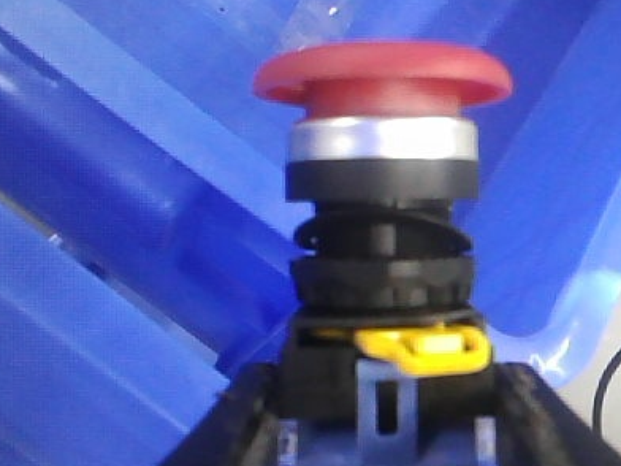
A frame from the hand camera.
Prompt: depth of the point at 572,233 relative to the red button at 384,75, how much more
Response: 156mm

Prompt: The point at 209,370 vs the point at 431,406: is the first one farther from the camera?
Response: yes

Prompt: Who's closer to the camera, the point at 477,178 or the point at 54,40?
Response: the point at 477,178

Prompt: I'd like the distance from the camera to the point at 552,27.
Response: 525mm

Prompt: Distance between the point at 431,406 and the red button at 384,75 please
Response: 47mm

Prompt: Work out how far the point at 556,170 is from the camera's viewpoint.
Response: 340mm

